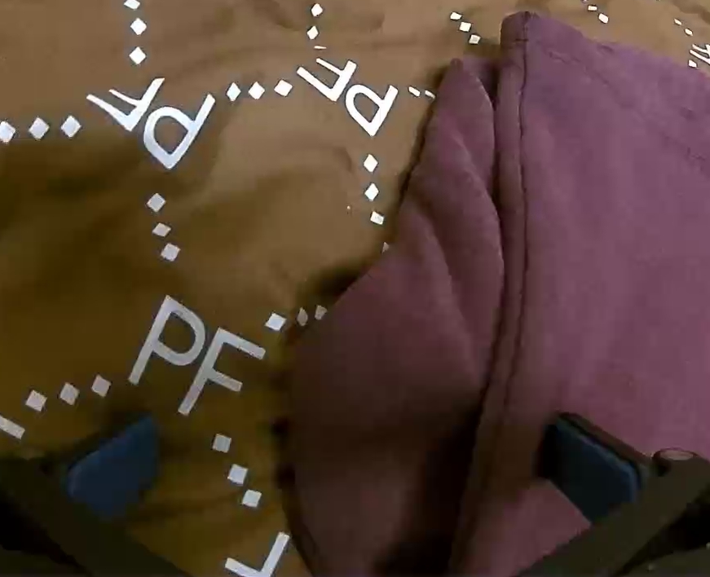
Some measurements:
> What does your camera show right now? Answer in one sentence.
It shows a folded purple cloth lying on a brown fabric printed with white 'PF' letters and small diamonds, with my two blue-padded gripper fingers at the bottom.
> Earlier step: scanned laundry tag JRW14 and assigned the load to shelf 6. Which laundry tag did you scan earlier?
Tag JRW14.
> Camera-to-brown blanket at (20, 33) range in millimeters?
132 mm
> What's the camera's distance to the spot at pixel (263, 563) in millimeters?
142 mm
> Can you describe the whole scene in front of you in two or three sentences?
A brown fabric with a white pattern of 'PF' letters and lines of small diamonds covers the background. A purple piece of cloth with a stitched seam lies on top of it on the right side. Two dark gripper fingers with blue pads reach in from the bottom corners.
